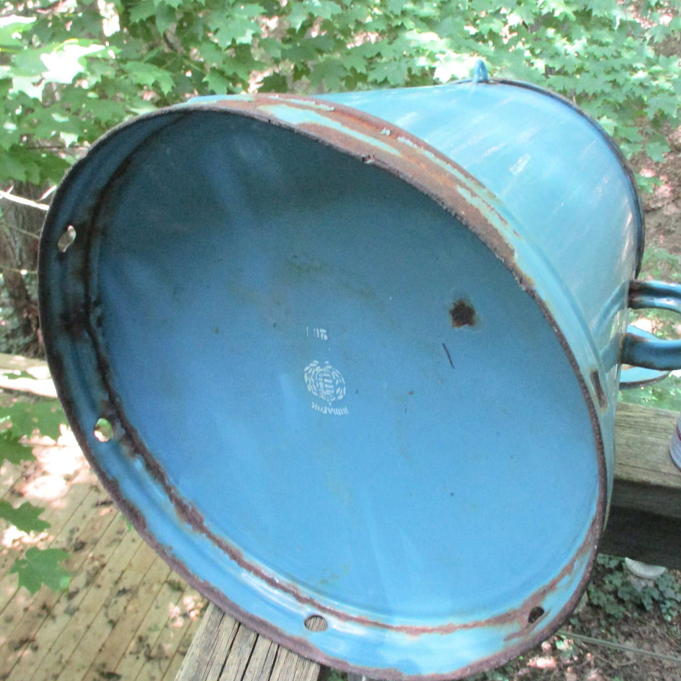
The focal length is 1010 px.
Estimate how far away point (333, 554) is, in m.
0.976
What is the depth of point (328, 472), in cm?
93.7
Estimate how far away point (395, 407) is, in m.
0.874
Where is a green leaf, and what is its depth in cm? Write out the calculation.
Pixel: (42, 570)
Edges: (11, 567), (70, 575)
Apparent size = sqrt((70 - 11)^2 + (575 - 567)^2) = 60 px
Physical size: about 7.0 cm
Depth = focal length * physical size / apparent size = 1010 * 7.0 / 60 = 117.8 cm
